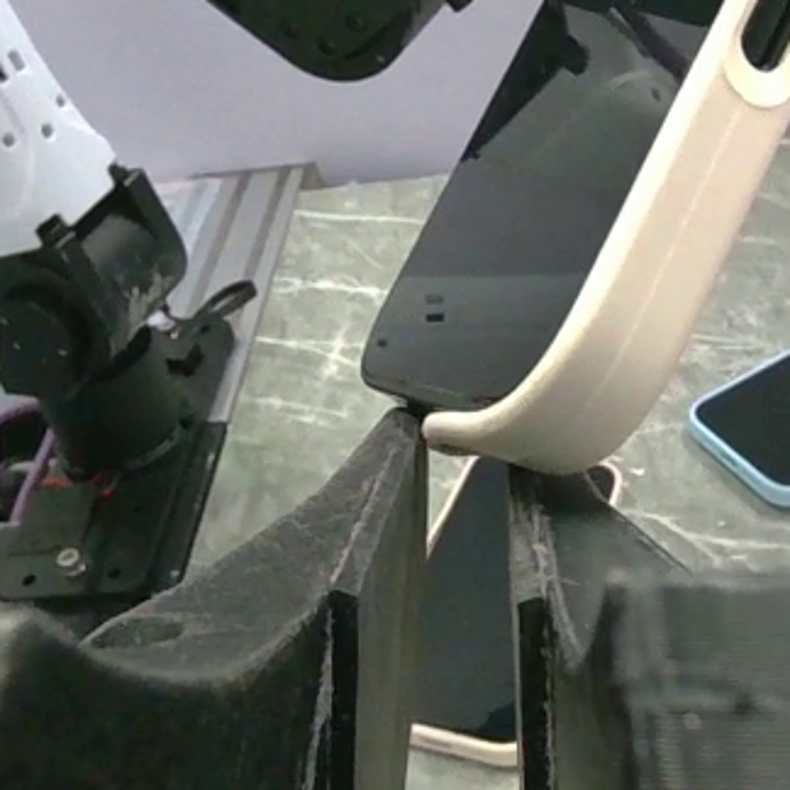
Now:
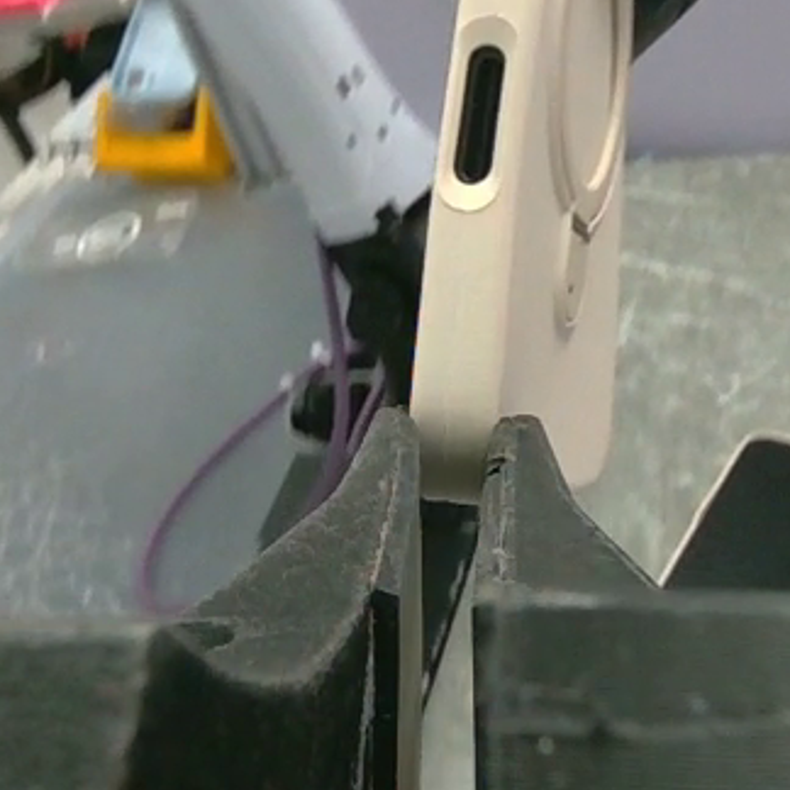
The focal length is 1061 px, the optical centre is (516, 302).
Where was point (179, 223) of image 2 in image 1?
out of view
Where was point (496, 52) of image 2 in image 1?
moved
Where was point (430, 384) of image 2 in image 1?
moved
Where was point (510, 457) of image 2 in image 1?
on the gripper
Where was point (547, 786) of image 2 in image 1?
on the gripper
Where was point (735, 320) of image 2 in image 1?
hidden
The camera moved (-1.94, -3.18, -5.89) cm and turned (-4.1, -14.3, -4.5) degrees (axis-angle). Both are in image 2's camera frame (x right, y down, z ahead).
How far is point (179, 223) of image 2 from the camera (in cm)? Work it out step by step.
Same point in image 1: out of view, so can't triangulate
Depth by eye ≈ 88.6 cm
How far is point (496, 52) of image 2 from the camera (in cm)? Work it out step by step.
Same point in image 1: it moved, so can't triangulate
Depth by eye ≈ 14.4 cm
